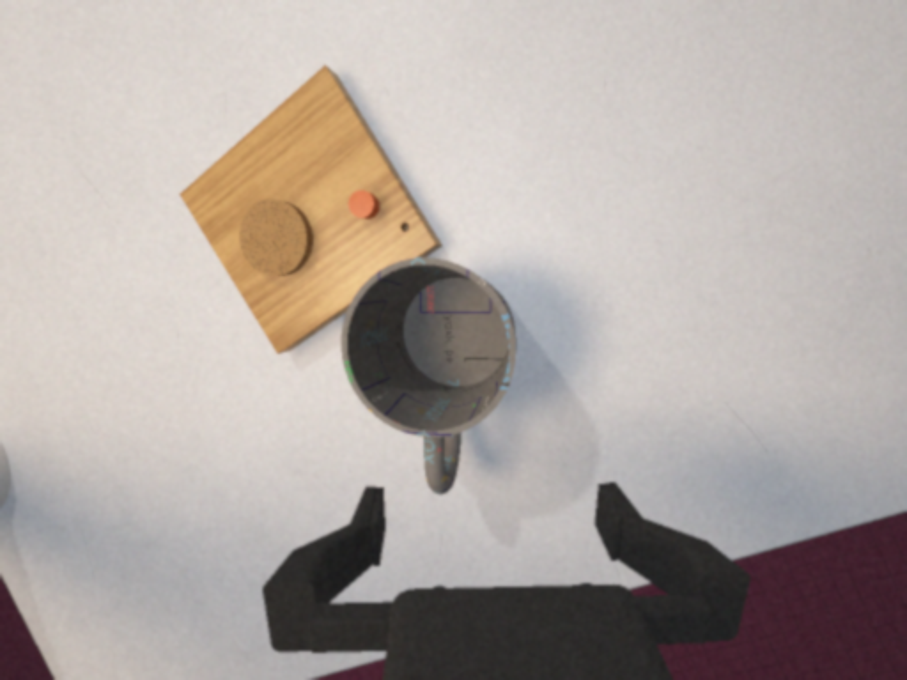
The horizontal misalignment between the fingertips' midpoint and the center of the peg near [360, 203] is 0.138 meters.
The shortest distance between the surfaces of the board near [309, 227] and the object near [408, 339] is 0.011 meters.
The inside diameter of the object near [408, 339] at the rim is 0.071 meters.
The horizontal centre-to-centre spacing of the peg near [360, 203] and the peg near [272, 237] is 0.055 meters.
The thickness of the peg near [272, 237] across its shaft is 0.041 meters.
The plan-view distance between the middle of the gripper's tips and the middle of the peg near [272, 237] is 0.165 meters.
